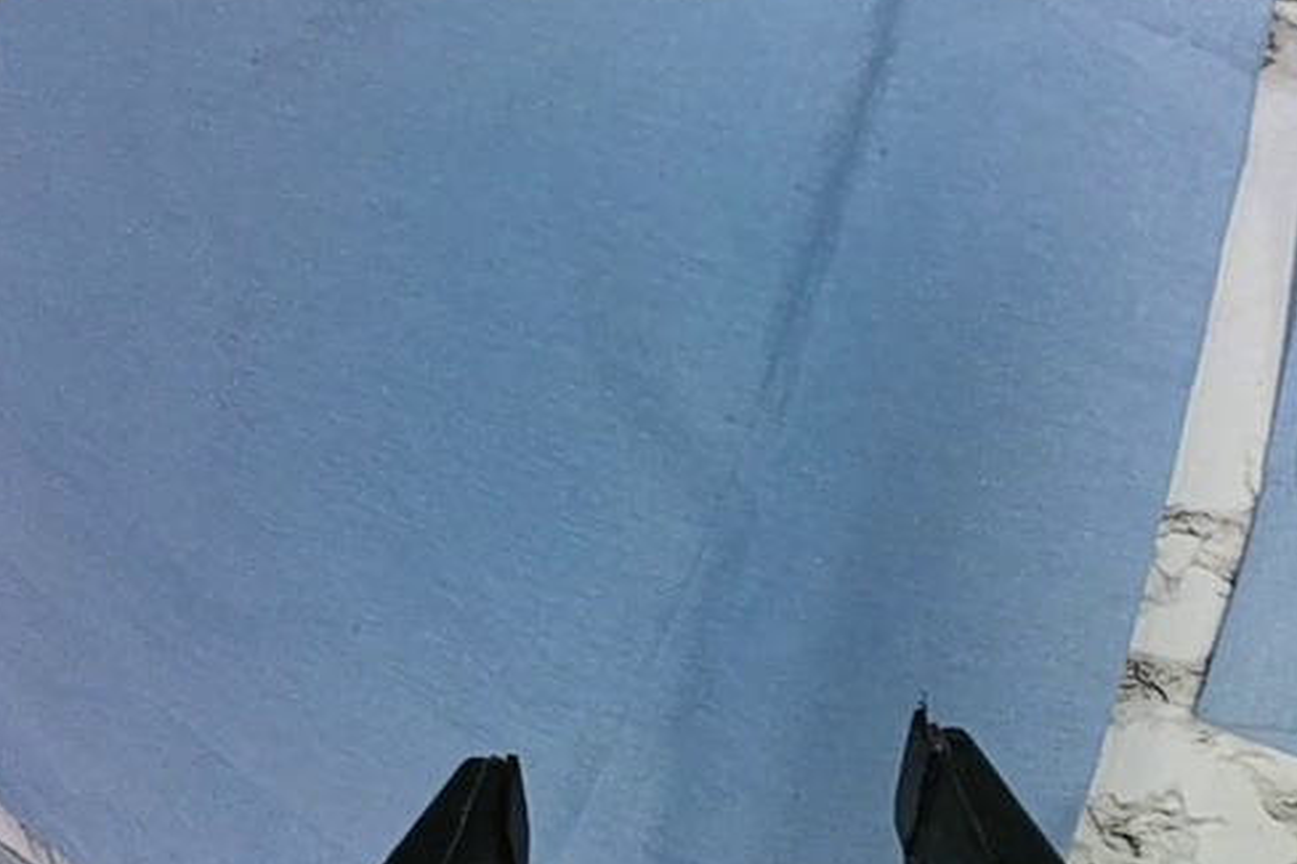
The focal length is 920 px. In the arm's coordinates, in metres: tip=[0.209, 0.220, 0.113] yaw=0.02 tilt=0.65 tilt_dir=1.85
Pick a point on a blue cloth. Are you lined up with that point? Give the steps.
Blue cloth: pixel (562, 237)
Spot straight below the gripper: (773, 647)
Gap right in the picture ≈ -0.049 m
Gap up in the picture ≈ 0.095 m
Picture right, in the arm's axes = (cos(yaw), sin(yaw)) = (cos(0.02), sin(0.02)) = (1.000, 0.020)
Picture up, in the arm's axes = (-sin(yaw), cos(yaw)) = (-0.020, 1.000)
Move = gap right × picture right + gap up × picture up = -0.049 × (1.000, 0.020) + 0.095 × (-0.020, 1.000) = (-0.051, 0.094) m
New position = tip + move = (0.209, 0.220) + (-0.051, 0.094) = (0.158, 0.314) m
Length of the move = √((-0.051)² + 0.094²) = 0.107 m
Lined up (within 0.02 m)? 0.107 ≥ 0.02, so no
